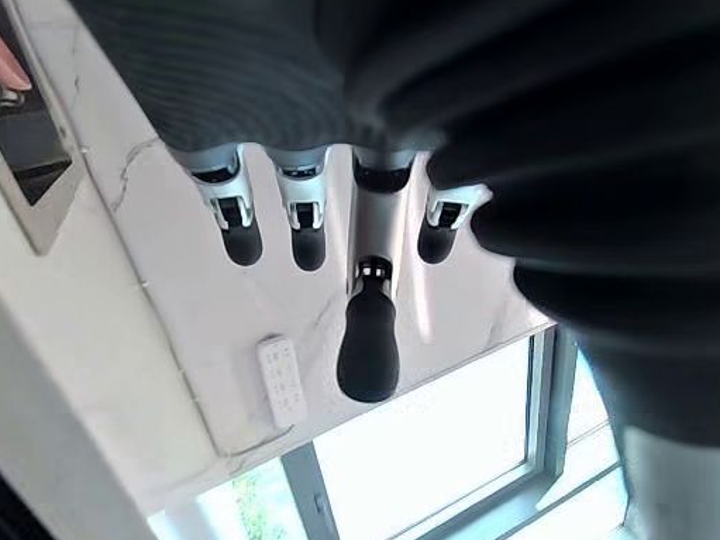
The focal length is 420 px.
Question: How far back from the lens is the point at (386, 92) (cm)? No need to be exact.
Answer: 7 cm.

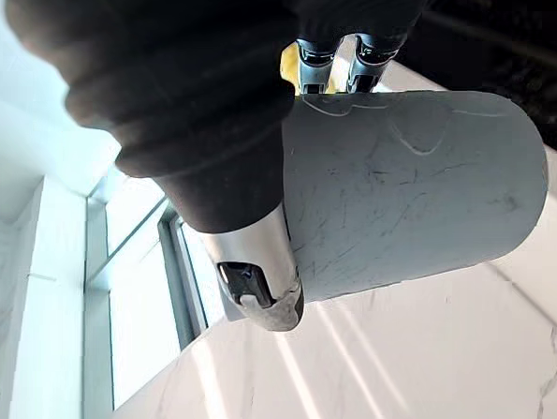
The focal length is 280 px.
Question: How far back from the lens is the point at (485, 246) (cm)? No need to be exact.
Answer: 12 cm.

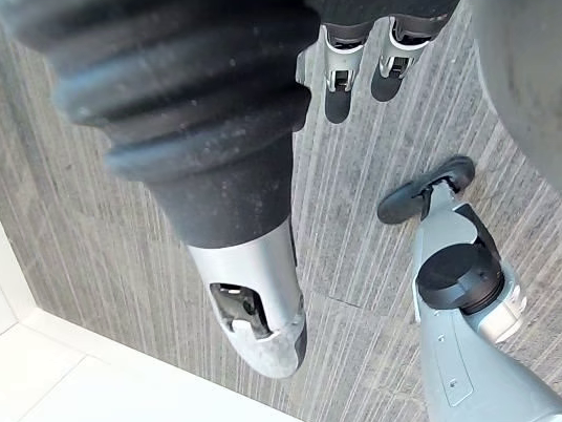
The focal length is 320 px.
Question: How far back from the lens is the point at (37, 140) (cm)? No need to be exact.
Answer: 86 cm.

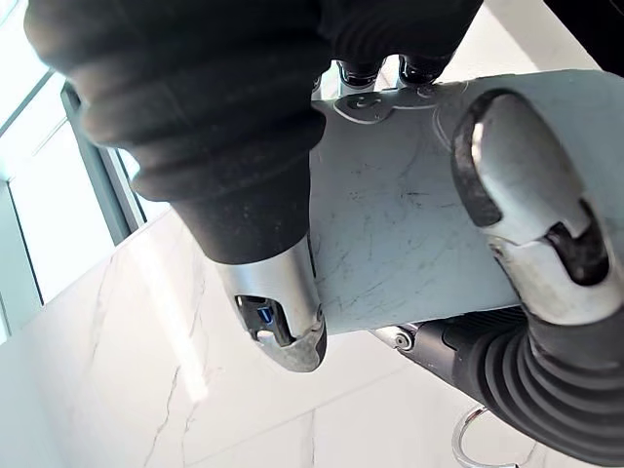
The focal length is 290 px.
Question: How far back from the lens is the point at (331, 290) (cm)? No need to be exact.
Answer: 8 cm.

